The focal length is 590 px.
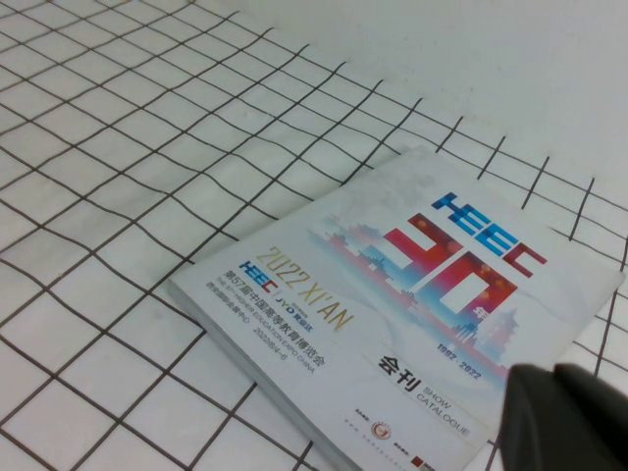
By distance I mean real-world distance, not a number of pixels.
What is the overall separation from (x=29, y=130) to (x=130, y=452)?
28.8 centimetres

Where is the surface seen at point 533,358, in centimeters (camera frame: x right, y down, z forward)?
(14.9, 7.5, 40.5)

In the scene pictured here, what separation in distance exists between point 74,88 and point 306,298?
29.5cm

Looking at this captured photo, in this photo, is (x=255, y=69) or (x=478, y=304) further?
(x=255, y=69)

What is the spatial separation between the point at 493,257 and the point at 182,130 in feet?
0.927

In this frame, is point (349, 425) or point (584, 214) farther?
point (584, 214)

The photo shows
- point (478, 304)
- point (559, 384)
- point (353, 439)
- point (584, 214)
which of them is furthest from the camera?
point (584, 214)

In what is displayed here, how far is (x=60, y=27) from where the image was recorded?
1.910 feet

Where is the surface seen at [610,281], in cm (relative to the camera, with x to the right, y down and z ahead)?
(23.6, 2.6, 47.4)

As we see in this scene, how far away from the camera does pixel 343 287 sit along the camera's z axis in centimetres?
41.5

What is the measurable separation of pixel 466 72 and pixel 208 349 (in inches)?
14.87

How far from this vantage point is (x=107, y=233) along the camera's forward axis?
0.423 metres

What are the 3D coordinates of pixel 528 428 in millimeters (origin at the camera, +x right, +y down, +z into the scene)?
(36, 30, 100)

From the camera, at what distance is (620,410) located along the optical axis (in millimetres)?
95

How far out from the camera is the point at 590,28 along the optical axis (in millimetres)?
498

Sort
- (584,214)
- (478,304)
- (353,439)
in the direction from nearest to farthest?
1. (353,439)
2. (478,304)
3. (584,214)

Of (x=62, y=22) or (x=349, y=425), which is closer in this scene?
(x=349, y=425)

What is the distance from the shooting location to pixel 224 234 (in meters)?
0.442

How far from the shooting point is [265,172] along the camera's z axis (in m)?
0.500

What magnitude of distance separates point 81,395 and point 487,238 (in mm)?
317

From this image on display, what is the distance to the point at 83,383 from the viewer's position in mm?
345

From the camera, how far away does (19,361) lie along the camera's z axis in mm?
347

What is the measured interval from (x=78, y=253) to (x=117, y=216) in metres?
0.044
